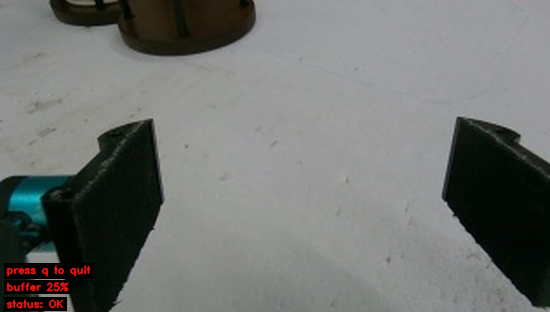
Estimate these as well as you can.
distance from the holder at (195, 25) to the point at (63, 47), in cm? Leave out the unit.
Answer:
10.4
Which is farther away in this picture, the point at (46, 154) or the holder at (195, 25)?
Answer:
holder at (195, 25)
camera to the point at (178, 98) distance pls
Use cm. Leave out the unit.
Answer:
22.7
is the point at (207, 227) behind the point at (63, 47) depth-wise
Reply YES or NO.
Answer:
NO
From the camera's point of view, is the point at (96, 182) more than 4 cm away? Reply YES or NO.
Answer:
YES
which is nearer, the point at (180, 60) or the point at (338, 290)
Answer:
point at (338, 290)
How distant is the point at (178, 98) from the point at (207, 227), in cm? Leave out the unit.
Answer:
10.1
